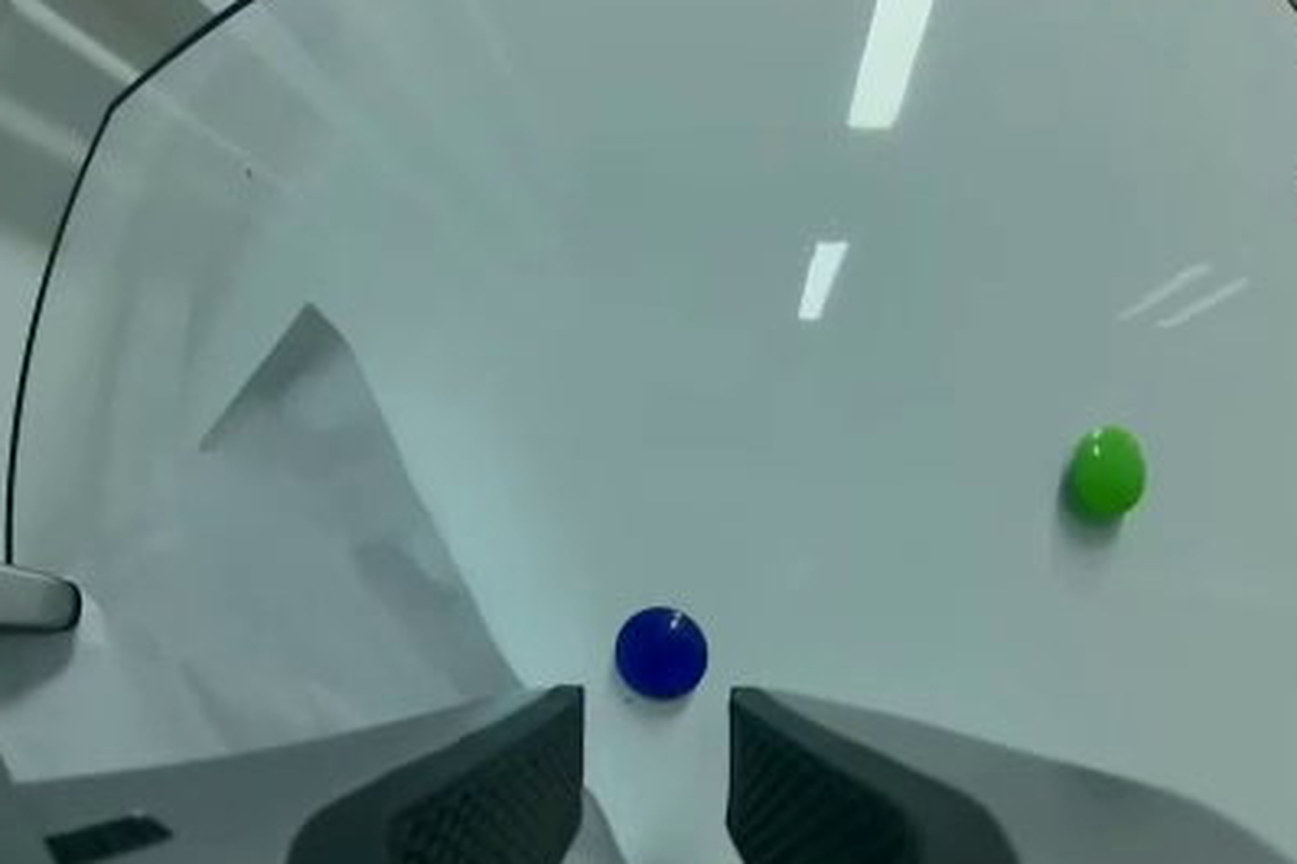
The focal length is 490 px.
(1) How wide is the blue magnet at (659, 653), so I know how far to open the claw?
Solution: Roughly 0.028 m
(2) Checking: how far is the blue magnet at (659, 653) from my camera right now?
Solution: Roughly 0.150 m
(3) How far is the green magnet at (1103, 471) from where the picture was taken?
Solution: Roughly 0.130 m
